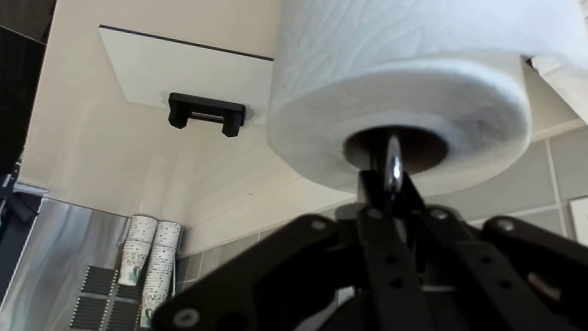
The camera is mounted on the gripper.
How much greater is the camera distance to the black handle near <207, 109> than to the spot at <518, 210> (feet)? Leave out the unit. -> 0.6
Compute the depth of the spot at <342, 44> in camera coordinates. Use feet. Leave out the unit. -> 0.4
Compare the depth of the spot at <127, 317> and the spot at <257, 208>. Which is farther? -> spot at <127, 317>
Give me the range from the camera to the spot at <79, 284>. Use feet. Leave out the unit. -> 4.5
